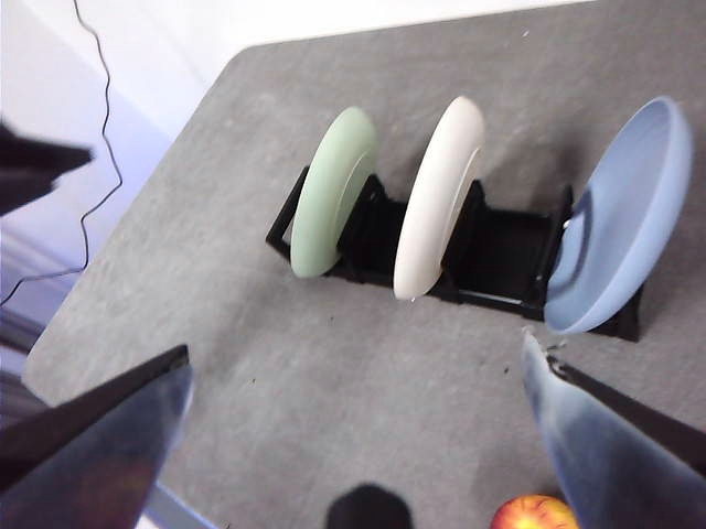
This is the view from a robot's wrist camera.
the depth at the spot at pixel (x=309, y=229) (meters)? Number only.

0.488

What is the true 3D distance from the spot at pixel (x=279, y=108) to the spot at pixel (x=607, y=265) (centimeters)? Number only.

65.2

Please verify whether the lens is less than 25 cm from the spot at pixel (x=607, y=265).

No.

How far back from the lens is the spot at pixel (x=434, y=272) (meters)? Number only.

0.458

